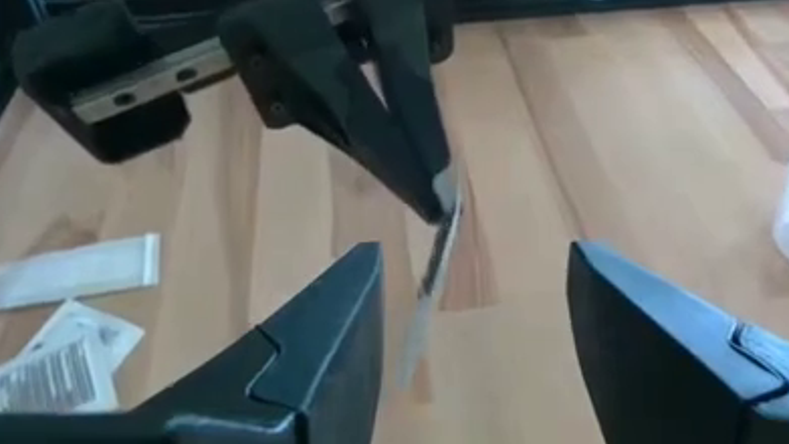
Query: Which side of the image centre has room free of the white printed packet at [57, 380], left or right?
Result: right
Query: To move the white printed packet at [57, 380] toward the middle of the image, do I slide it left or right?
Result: right
